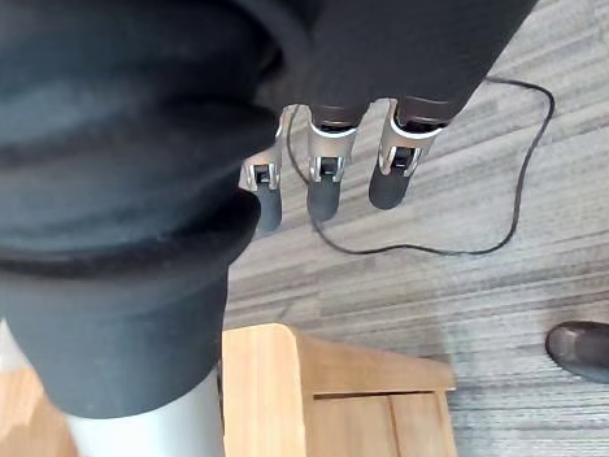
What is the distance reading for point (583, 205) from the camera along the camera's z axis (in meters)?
0.551

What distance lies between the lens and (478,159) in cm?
62.6

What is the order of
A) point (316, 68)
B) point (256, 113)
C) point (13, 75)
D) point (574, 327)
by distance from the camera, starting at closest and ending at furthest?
point (13, 75) → point (256, 113) → point (316, 68) → point (574, 327)

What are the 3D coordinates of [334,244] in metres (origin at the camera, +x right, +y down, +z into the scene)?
(0.053, 0.029, 0.698)

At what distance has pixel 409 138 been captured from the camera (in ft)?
0.443

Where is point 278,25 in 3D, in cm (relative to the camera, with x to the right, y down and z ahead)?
(-0.4, -2.9, 5.6)

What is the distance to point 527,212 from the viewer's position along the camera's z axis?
57.7 cm

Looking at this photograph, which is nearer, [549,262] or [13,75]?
[13,75]

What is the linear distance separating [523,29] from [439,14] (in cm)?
71.5

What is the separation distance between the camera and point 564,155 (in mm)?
576

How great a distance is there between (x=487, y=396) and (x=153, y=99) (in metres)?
0.610

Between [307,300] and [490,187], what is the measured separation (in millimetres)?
339

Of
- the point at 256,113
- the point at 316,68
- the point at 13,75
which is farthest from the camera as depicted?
the point at 316,68

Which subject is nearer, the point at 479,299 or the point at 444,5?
the point at 444,5

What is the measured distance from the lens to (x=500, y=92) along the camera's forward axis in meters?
0.638

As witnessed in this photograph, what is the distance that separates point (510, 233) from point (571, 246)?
71 mm

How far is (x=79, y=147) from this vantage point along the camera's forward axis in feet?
0.141

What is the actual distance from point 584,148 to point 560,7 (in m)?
0.237

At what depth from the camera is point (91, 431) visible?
61mm

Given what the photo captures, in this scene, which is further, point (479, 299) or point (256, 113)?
point (479, 299)

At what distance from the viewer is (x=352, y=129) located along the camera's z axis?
148mm

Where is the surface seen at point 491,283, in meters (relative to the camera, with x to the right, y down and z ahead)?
(0.261, 0.078, 0.573)

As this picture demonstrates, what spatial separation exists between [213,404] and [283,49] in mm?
63
